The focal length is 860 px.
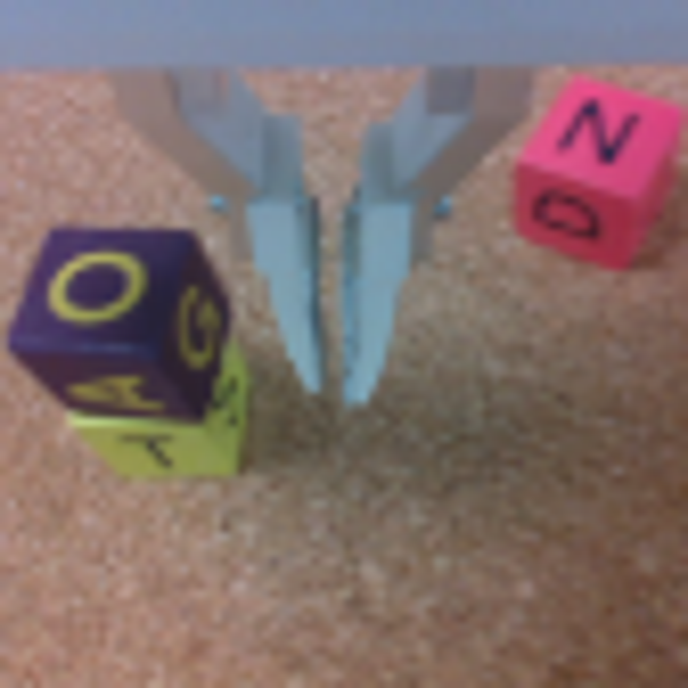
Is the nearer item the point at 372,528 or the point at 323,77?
the point at 372,528

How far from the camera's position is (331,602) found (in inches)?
8.57

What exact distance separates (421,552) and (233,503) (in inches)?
2.09

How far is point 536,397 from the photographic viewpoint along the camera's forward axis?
0.24m

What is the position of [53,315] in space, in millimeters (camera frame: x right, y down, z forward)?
(-65, -7, 189)

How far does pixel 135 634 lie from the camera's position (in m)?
0.22

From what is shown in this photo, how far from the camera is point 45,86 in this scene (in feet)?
1.09

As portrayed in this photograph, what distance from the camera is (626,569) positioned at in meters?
0.21

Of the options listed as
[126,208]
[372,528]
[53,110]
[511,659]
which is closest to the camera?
[511,659]

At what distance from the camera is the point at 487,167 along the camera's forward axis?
0.915 ft

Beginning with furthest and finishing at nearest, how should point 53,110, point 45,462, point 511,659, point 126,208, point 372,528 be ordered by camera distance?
point 53,110 → point 126,208 → point 45,462 → point 372,528 → point 511,659

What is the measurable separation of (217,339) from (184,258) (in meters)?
0.03

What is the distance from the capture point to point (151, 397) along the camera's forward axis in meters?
0.20

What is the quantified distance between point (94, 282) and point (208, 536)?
7.9 centimetres

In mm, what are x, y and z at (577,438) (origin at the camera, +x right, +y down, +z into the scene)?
(60, 25, 229)

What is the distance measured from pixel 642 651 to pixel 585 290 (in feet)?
0.33

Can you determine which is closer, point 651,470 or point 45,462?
point 651,470

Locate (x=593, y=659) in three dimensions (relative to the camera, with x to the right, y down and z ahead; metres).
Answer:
(0.056, 0.073, 0.202)

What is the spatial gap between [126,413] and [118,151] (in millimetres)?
134

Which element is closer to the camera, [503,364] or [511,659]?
[511,659]

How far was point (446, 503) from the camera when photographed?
226 millimetres

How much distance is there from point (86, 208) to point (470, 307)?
0.14 meters

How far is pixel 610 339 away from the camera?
242mm
